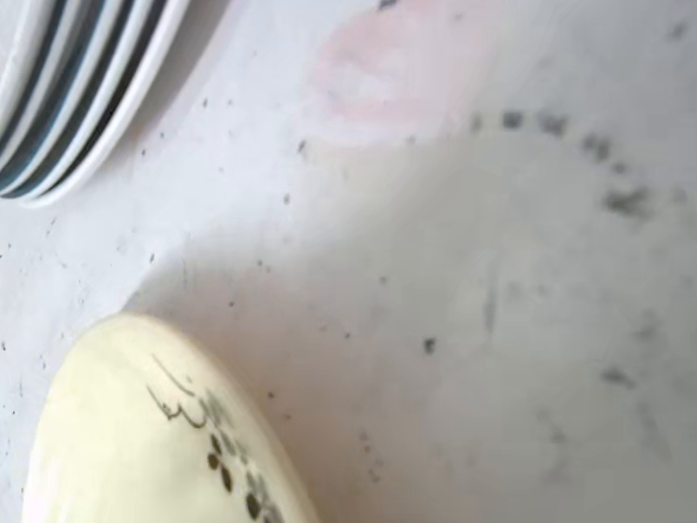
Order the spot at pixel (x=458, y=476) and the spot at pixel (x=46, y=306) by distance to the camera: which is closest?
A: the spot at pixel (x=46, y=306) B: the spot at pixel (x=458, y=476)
B
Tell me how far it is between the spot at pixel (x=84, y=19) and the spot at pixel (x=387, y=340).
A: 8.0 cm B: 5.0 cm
A
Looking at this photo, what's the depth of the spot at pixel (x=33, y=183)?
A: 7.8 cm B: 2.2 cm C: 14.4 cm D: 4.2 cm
C
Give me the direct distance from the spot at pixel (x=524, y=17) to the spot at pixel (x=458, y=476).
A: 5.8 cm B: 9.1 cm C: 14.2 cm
A
